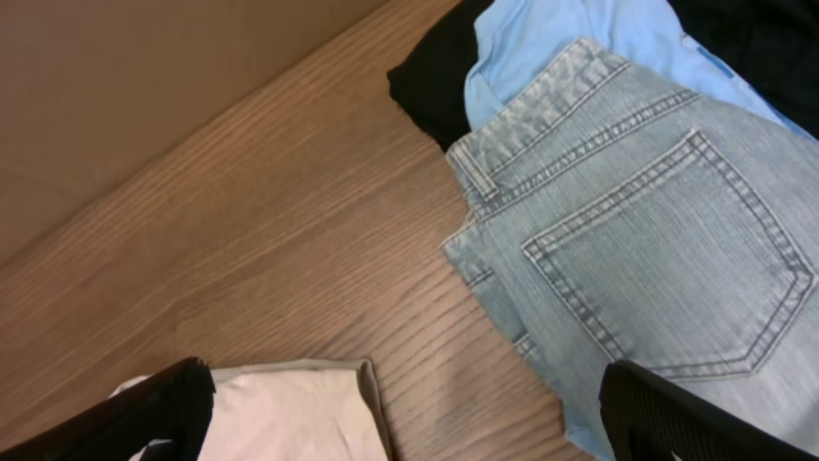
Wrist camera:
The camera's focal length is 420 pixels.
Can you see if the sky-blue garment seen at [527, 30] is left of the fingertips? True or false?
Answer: False
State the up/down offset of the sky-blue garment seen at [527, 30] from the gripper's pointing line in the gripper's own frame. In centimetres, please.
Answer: Up by 7.8cm
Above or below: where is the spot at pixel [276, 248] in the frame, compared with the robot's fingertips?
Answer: Above
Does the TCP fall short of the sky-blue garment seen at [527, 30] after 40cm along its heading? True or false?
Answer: False
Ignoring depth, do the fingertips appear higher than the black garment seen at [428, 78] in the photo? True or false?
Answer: False
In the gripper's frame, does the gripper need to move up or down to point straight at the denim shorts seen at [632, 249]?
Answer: Down
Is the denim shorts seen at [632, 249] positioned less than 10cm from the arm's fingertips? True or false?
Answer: False
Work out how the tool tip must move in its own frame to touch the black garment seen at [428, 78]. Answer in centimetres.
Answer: Right by 1.6cm / up by 4.2cm / forward by 29.1cm
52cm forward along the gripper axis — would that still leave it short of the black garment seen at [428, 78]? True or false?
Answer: False
